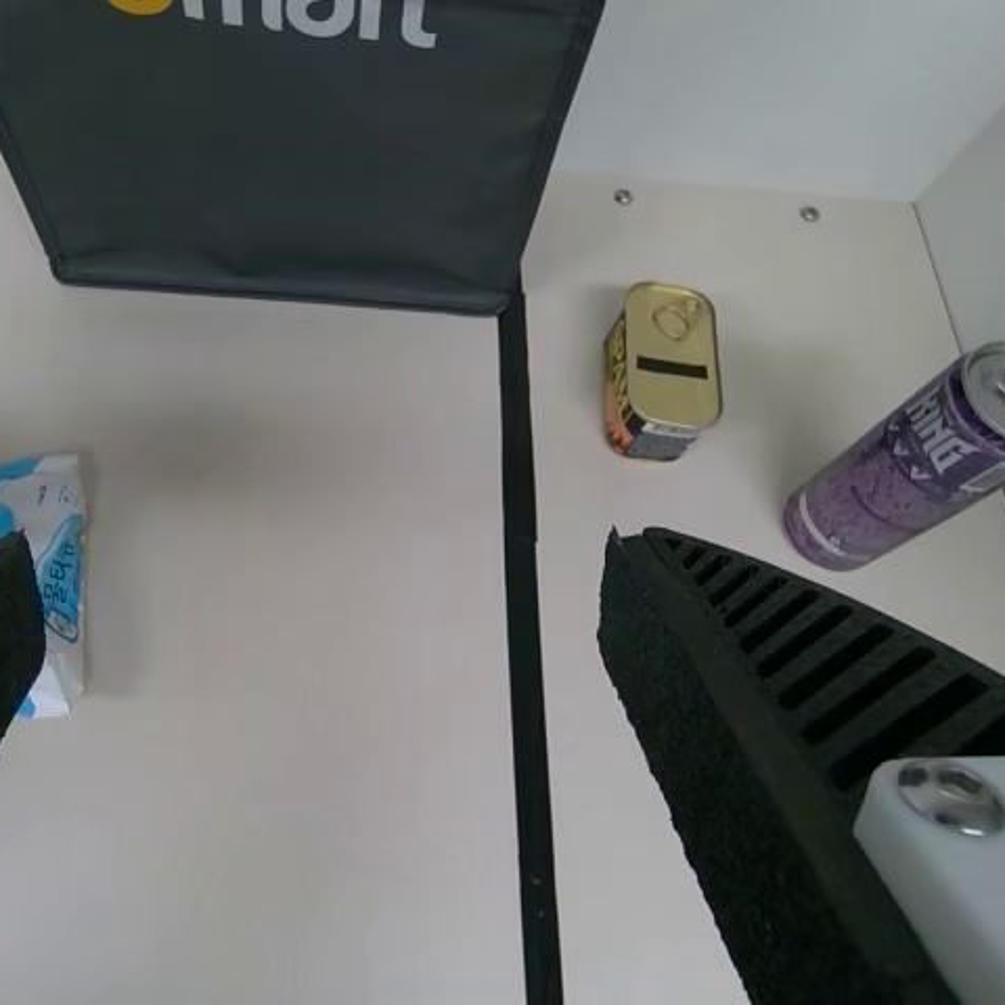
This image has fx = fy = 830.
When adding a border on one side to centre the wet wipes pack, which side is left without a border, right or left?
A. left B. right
B

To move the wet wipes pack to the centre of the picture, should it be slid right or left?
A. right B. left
A

